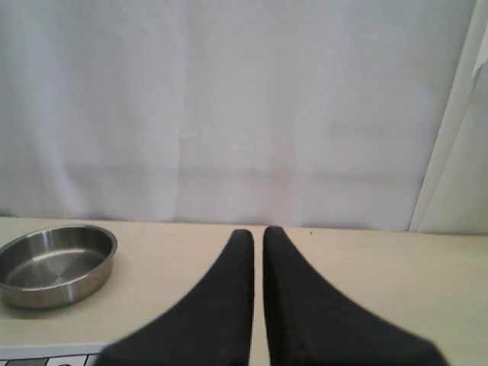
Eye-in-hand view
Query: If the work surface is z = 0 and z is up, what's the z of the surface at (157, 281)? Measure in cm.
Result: Its height is 0.0 centimeters.
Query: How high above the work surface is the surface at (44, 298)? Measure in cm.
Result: It's 2.8 centimeters up.
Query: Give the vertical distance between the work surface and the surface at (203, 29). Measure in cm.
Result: Its height is 37.4 centimeters.
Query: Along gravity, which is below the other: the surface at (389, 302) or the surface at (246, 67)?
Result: The surface at (389, 302) is lower.
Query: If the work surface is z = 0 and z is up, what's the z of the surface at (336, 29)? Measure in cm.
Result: It's 38.0 centimeters up.
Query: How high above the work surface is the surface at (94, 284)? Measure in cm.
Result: Its height is 1.9 centimeters.
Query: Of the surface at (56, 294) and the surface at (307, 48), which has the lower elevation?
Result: It's the surface at (56, 294).
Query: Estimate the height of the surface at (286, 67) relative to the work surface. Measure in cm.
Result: Its height is 31.6 centimeters.
